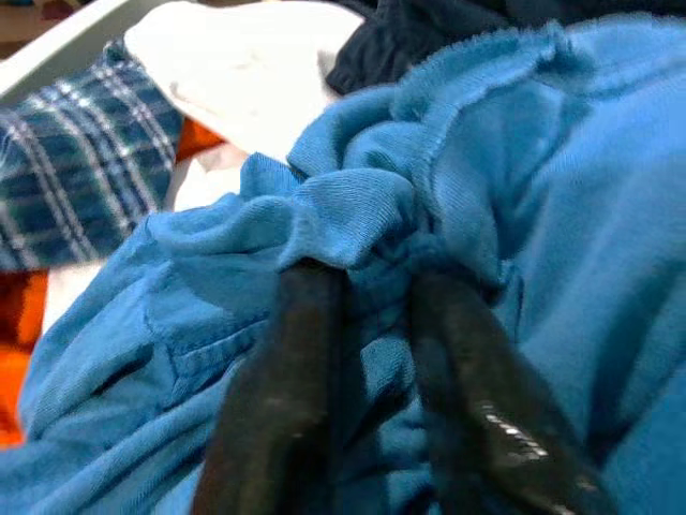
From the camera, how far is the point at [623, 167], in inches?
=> I'd estimate 3.2 inches.
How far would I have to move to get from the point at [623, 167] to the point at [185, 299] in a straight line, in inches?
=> ~4.1 inches
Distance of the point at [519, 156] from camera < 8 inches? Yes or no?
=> Yes
